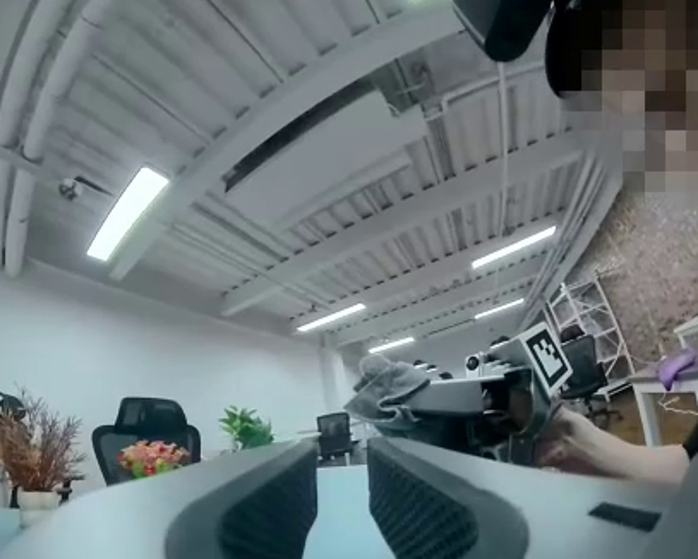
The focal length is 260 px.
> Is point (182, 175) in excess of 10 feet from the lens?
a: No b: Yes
a: No
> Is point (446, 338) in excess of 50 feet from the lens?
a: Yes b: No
b: No
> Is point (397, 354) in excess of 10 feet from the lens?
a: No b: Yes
b: Yes
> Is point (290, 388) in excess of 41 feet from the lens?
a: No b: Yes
a: No
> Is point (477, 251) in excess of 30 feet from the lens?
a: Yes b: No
b: No
